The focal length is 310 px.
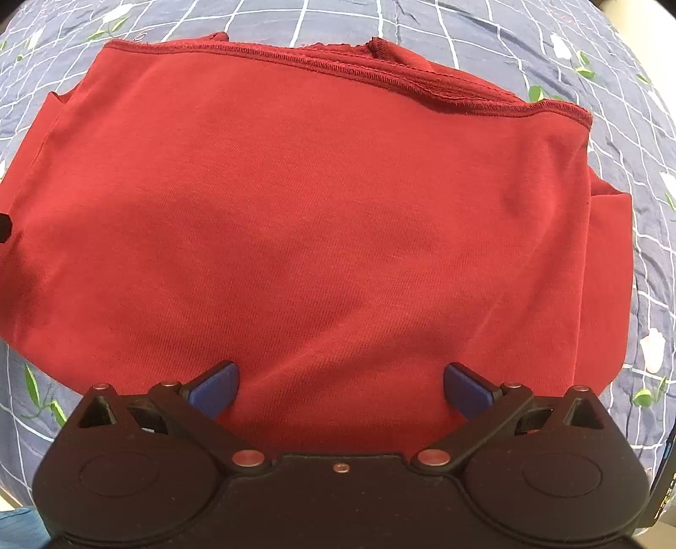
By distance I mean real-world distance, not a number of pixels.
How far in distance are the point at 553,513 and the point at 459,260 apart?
125 mm

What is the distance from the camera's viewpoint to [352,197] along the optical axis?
0.144m

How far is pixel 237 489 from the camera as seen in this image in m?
0.046

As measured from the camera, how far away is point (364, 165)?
0.149 meters

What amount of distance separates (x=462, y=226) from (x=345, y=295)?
0.226ft

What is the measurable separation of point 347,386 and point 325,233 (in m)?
0.069

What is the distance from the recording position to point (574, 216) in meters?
0.129

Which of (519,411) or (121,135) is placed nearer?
(519,411)

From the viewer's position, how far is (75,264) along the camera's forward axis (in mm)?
136

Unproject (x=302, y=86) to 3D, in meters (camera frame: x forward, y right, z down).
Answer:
(0.159, -0.023, -0.122)

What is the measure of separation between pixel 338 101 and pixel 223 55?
0.098m

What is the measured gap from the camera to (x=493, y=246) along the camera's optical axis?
147 millimetres

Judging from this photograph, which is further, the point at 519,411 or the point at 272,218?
the point at 272,218

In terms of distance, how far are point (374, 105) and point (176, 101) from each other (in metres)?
0.124

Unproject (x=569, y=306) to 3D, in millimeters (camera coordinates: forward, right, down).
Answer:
(119, 107, 7)

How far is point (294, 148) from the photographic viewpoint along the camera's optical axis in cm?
14.9

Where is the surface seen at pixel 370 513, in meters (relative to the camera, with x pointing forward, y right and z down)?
(0.042, 0.005, 0.037)

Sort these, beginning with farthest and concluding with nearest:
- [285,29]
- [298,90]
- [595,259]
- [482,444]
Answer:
[285,29]
[298,90]
[595,259]
[482,444]

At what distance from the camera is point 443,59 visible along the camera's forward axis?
0.616ft

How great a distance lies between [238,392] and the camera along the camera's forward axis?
12.9cm

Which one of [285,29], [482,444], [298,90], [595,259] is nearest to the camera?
[482,444]

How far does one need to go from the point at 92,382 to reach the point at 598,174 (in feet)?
1.224

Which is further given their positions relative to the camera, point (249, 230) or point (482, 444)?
point (249, 230)
